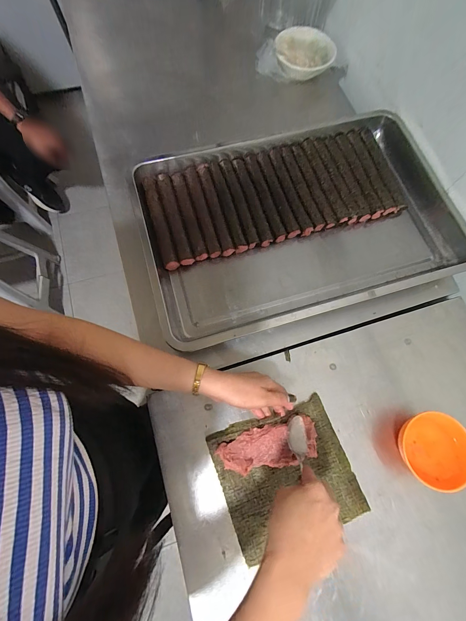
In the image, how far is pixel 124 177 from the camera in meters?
0.540

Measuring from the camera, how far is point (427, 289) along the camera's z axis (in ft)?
1.746

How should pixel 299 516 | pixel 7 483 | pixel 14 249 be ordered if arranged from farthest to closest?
pixel 14 249
pixel 299 516
pixel 7 483

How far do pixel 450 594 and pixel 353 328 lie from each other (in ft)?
1.297

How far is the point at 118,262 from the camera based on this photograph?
143.6 cm

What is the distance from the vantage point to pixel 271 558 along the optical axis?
255mm

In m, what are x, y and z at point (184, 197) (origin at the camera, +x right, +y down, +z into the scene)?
(-0.095, -0.221, 0.537)

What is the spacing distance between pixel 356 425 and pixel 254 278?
306mm

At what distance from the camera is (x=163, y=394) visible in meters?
0.449

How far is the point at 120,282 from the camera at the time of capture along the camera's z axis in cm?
140.3

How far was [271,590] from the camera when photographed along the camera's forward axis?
23.8 centimetres

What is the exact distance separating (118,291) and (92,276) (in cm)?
15.8

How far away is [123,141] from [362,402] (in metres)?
0.798

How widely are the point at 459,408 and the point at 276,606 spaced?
16.49 inches

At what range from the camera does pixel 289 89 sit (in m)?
0.642

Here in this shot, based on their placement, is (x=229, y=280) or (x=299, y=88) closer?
(x=229, y=280)

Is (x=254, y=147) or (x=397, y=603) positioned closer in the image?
(x=397, y=603)

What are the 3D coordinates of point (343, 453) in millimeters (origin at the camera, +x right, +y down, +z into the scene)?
(176, 226, 433)

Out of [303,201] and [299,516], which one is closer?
[299,516]

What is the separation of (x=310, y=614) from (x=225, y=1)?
1.249 meters

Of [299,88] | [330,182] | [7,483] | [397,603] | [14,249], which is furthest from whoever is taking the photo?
[14,249]

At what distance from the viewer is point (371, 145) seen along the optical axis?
1.878 ft

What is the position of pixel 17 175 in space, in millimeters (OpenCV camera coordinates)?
(-984, -618, 1250)
